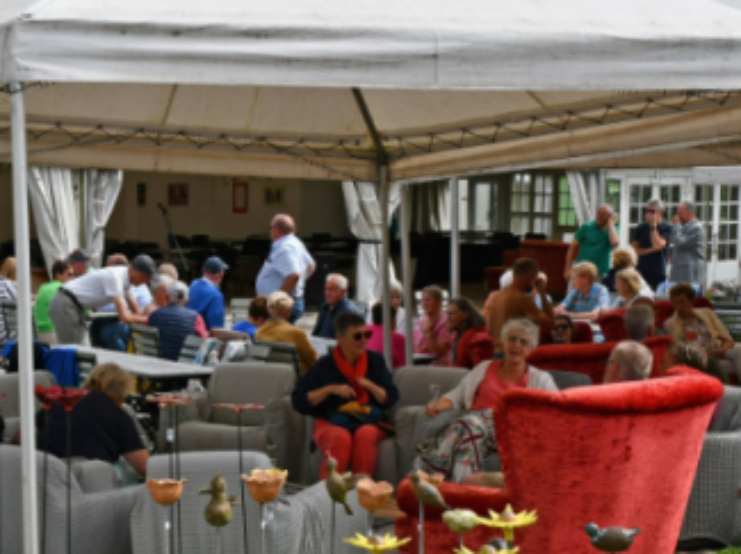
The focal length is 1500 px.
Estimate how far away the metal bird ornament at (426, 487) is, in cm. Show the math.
Edges: (419, 470), (440, 510)
True span: about 12.4 cm
Apparent span = sqrt((440 - 419)^2 + (510 - 470)^2) = 45 px
Distance from the camera = focal length * true span / apparent span = 1500 * 12.4 / 45 = 413.3 cm
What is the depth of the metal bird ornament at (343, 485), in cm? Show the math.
Edges: (327, 457), (351, 513)
True span: about 17.7 cm
Apparent span = sqrt((351 - 327)^2 + (513 - 457)^2) = 61 px
Distance from the camera = focal length * true span / apparent span = 1500 * 17.7 / 61 = 435.2 cm
